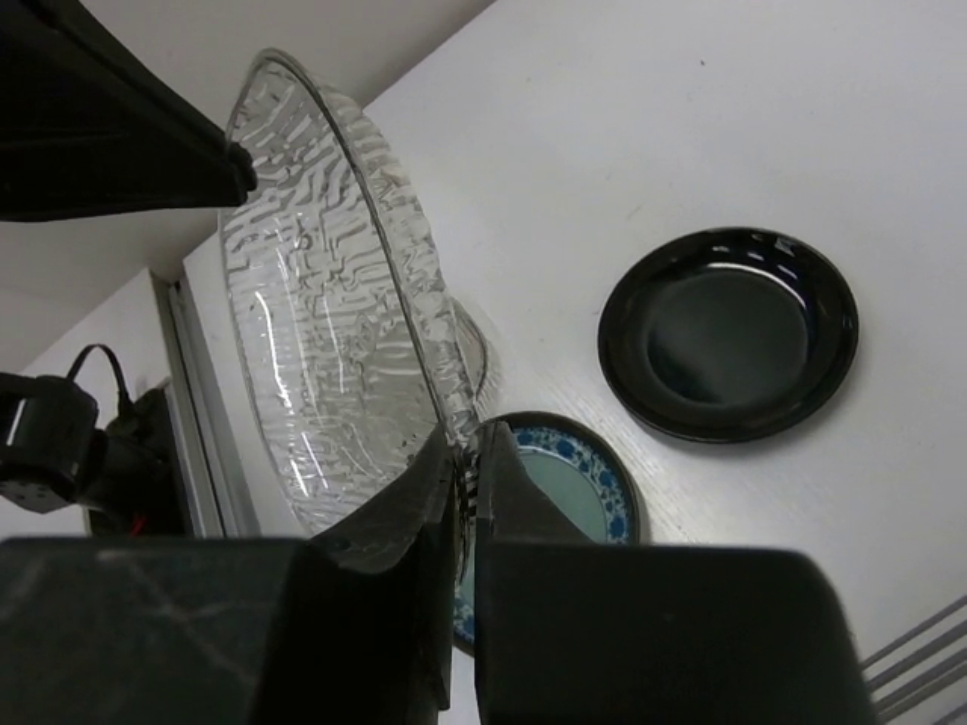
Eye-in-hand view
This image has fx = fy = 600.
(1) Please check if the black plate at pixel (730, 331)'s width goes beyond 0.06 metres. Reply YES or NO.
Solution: YES
